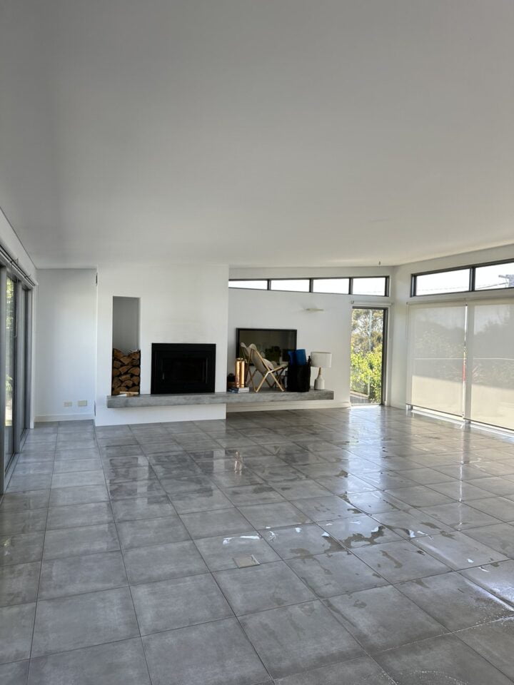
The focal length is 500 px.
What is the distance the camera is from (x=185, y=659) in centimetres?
231

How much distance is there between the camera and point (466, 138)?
8.85 ft

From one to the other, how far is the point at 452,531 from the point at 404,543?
0.52m

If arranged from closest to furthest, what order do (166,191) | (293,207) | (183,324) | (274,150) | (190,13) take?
(190,13)
(274,150)
(166,191)
(293,207)
(183,324)

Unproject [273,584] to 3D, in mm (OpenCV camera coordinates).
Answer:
(101, 1462, 3016)

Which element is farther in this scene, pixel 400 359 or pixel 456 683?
pixel 400 359

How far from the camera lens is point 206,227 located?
16.0 feet

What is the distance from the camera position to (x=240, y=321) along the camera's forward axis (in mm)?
9336

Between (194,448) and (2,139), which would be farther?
(194,448)

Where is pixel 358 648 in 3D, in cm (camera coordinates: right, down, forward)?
(49, 148, 242)

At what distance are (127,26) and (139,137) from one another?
99 centimetres

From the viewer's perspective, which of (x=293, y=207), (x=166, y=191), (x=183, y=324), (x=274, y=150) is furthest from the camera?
(x=183, y=324)

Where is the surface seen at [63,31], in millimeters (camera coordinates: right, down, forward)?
(-606, -971, 1562)

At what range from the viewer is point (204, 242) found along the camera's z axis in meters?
5.74

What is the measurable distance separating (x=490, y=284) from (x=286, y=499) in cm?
564

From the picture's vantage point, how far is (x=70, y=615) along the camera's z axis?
8.73 feet

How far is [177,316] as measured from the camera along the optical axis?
7.98 meters

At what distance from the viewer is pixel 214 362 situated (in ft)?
26.9

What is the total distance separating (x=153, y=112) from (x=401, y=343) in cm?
876

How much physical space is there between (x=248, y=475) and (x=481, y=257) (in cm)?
562

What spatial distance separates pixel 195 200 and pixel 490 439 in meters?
5.96

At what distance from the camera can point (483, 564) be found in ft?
11.0

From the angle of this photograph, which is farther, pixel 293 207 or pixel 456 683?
pixel 293 207
